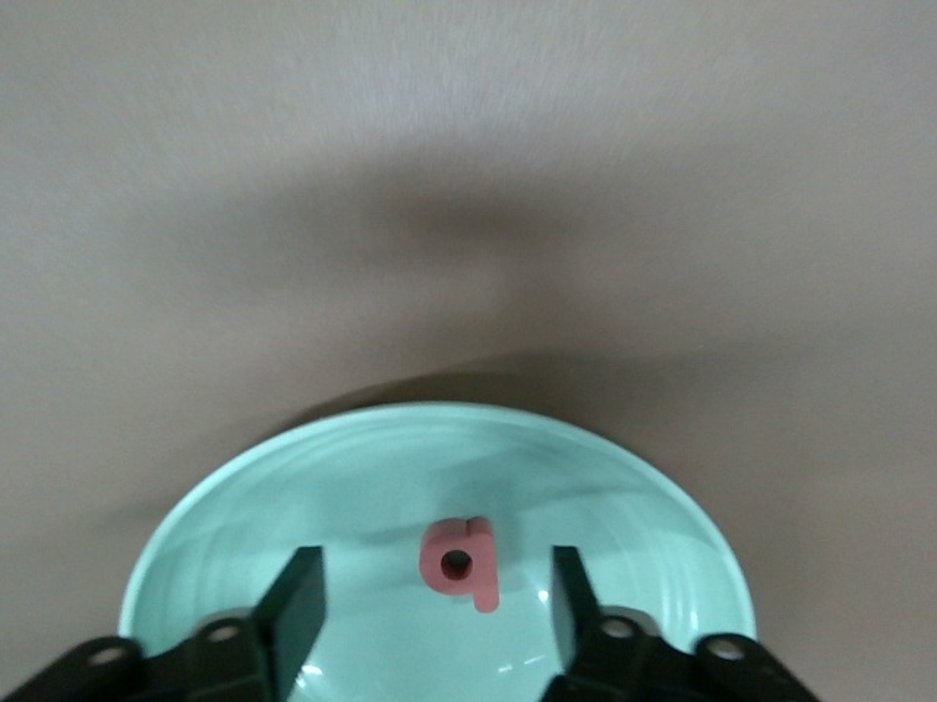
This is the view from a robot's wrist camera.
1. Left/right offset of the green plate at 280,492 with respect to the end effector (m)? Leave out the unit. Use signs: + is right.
-0.048
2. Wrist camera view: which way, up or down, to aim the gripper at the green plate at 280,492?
up
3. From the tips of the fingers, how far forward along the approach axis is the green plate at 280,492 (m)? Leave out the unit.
0.010
